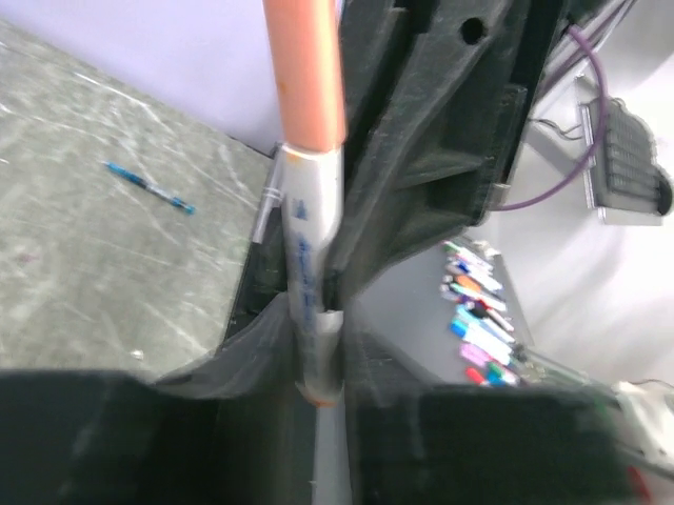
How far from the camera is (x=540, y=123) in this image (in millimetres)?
711

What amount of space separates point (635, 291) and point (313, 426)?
1.121 m

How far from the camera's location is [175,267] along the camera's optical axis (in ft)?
1.536

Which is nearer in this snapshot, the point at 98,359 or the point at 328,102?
the point at 328,102

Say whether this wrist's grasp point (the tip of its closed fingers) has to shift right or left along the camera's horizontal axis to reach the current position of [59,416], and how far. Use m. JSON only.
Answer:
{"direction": "left", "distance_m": 0.016}

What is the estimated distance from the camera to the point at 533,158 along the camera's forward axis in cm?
86.0

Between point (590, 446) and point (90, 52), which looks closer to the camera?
point (590, 446)

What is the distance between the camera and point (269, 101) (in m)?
0.707

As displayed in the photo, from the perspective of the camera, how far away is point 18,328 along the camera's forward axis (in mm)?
344

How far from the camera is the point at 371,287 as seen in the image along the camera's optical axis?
636 millimetres

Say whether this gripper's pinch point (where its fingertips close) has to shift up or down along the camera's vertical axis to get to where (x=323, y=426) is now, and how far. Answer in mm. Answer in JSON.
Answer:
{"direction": "down", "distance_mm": 164}

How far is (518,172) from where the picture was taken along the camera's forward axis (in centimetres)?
88.1

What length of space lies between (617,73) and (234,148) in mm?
706

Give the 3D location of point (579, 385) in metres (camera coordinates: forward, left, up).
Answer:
(0.758, -0.453, -0.243)

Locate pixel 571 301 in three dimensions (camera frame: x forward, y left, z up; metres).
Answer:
(1.178, -0.679, -0.133)

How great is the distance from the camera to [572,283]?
1.127 meters

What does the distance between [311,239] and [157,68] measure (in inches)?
28.04

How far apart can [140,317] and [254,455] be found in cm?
38.4

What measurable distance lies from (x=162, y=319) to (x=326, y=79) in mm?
396

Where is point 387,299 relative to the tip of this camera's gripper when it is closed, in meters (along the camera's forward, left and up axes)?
(0.486, -0.085, -0.050)

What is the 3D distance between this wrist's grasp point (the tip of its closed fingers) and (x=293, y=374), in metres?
0.035

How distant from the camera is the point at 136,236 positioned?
0.467 m

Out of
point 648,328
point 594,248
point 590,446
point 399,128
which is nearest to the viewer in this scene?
point 590,446

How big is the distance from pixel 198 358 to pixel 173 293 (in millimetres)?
80

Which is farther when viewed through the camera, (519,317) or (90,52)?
(519,317)

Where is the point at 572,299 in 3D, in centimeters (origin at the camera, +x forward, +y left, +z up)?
(117.1, -67.8, -12.7)

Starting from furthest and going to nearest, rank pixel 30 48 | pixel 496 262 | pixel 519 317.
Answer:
pixel 496 262 > pixel 519 317 > pixel 30 48
